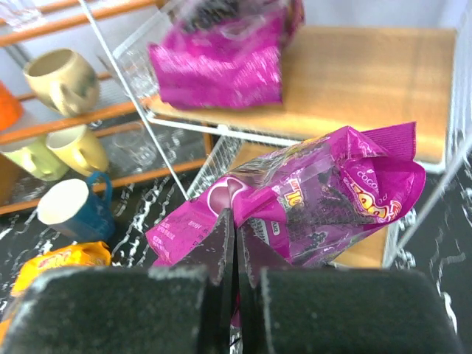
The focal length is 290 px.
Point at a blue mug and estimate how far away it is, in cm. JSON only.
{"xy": [71, 209], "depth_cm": 43.8}
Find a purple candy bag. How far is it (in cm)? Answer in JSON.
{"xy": [217, 59], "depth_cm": 23.9}
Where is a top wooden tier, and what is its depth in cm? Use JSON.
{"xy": [366, 79], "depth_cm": 28.0}
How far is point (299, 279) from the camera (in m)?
0.035
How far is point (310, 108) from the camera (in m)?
0.270
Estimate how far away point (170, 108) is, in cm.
31.8
